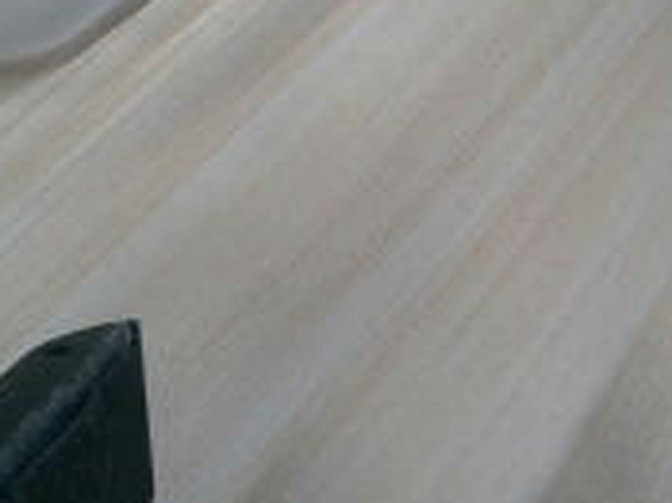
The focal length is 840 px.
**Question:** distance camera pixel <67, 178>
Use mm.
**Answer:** 155 millimeters

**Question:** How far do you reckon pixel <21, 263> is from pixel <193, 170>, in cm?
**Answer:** 3.4 centimeters

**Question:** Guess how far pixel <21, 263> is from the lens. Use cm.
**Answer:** 14.5 centimeters

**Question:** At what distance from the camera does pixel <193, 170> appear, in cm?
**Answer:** 15.7 centimeters

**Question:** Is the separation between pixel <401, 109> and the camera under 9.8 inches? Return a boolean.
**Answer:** true

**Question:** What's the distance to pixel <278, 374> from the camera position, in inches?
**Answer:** 5.3 inches

